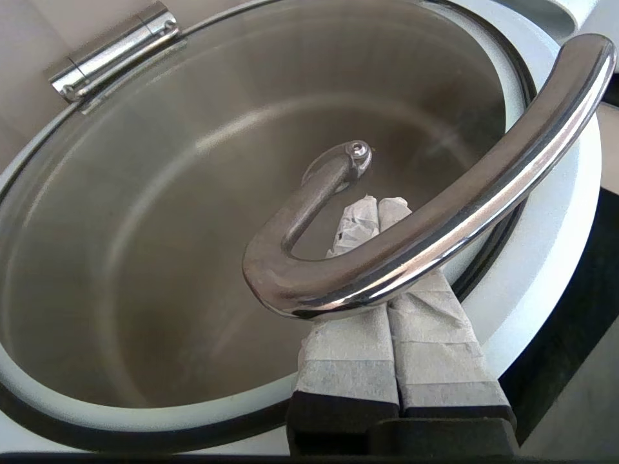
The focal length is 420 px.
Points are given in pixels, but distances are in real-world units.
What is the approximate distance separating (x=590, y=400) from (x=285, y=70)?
322 mm

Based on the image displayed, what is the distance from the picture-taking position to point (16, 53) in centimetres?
34.3

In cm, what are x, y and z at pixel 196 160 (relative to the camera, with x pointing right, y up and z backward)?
(-9.6, 6.1, -37.1)

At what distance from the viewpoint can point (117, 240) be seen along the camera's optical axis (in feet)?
1.070

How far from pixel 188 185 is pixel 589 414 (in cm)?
33.5

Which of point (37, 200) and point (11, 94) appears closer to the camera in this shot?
point (37, 200)

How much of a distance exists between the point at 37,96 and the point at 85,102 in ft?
0.184

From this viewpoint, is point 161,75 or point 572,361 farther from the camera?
point 161,75

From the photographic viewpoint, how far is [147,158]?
1.167 ft

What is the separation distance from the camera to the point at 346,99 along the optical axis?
338 millimetres

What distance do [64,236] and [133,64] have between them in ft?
0.508

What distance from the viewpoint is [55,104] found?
0.377m

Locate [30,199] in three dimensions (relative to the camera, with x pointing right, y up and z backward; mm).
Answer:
(-180, 21, -287)

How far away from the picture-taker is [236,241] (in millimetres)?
360

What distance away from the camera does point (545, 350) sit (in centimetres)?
26.2

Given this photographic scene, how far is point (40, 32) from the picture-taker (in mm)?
345

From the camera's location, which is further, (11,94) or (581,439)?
(11,94)
